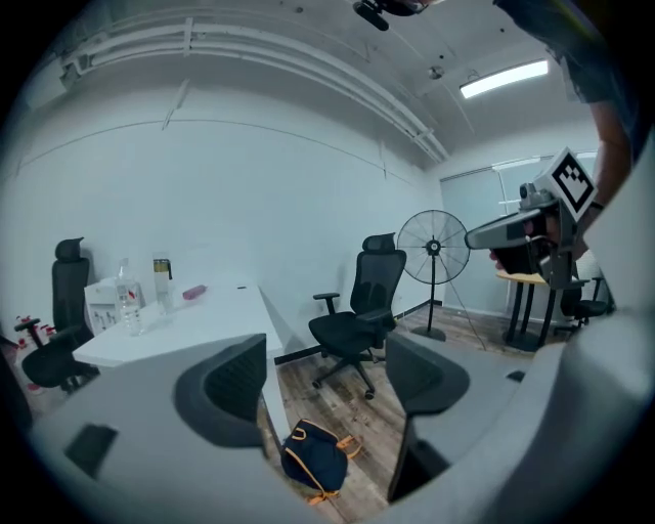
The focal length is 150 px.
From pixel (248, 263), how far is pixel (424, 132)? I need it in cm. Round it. 264 cm
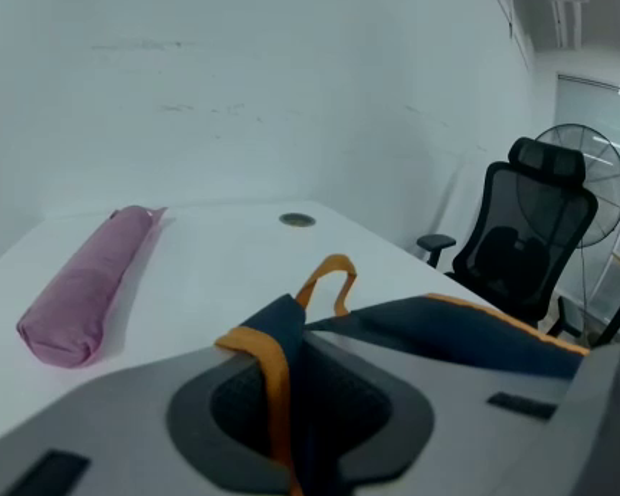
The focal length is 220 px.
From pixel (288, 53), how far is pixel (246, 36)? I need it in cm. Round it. 9 cm
